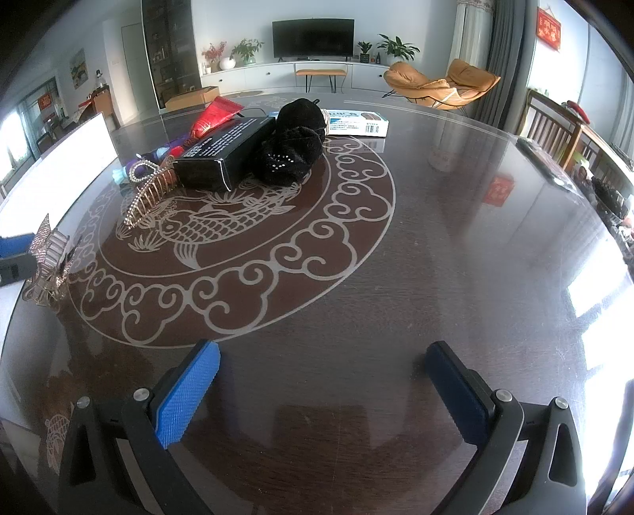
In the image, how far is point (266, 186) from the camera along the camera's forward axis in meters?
0.20

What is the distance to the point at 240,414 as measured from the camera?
95 millimetres

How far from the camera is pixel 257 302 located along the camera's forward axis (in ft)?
0.43

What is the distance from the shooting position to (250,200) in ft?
0.60

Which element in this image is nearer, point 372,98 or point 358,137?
point 358,137

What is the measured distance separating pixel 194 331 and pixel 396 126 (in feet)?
1.14

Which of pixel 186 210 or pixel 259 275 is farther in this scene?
pixel 186 210

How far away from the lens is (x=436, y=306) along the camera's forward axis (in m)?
0.13

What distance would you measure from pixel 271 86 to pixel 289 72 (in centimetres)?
26.1

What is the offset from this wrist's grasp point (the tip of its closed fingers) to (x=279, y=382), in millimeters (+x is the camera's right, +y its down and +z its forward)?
(-21, 15, -24)

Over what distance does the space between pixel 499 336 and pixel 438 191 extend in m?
0.14

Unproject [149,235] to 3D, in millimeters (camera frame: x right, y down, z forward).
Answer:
(-142, -30, 164)

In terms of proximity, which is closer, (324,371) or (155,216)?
(324,371)

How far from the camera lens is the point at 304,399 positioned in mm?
101

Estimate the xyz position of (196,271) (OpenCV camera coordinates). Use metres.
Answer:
(-0.080, 0.000, 0.142)

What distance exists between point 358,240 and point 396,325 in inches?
2.43

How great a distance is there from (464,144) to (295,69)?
98.66 inches

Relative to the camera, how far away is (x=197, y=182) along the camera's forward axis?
19.0 cm

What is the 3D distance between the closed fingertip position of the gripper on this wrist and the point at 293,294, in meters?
0.03

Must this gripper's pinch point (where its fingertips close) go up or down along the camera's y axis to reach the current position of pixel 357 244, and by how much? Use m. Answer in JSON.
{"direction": "up", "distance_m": 0.054}

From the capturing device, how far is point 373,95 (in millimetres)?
2005

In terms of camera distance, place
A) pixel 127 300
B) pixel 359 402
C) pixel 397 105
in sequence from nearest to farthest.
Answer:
1. pixel 359 402
2. pixel 127 300
3. pixel 397 105

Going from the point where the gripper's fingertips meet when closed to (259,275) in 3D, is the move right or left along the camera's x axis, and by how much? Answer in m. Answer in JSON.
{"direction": "left", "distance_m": 0.038}

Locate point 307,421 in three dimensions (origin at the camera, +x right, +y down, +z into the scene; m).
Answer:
(-0.006, 0.067, 0.095)

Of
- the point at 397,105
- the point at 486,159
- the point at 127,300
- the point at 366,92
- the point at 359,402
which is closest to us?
the point at 359,402

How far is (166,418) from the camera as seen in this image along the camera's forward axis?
56 mm

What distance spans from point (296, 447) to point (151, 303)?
0.12 m
